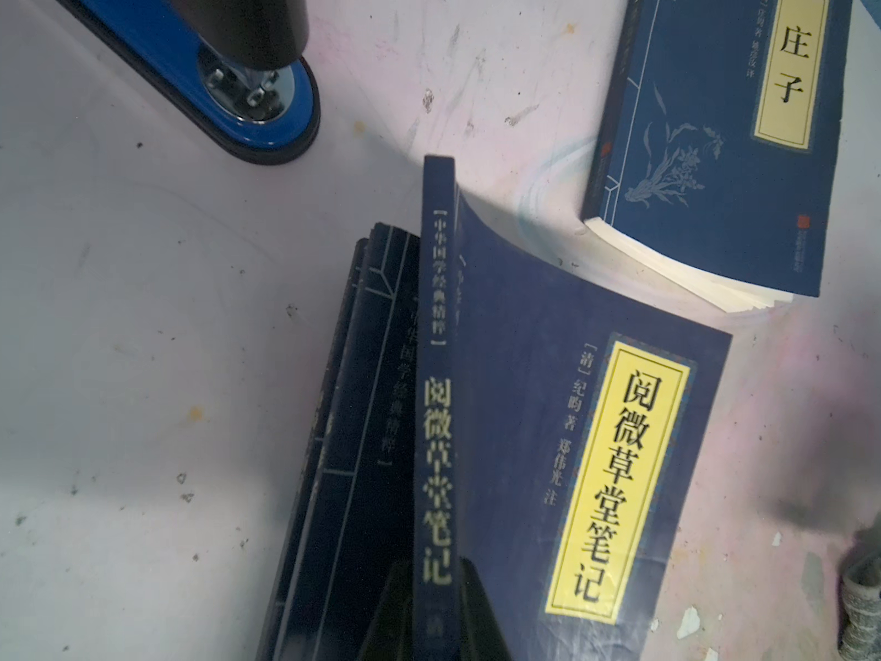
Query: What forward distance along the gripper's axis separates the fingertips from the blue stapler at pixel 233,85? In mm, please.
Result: 77
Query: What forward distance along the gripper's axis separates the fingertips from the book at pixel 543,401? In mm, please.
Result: 37
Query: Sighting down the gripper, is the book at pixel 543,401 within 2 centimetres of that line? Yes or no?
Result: No.
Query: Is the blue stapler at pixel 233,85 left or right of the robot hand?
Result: left
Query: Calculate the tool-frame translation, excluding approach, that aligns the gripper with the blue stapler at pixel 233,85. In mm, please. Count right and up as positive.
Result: -62, 106
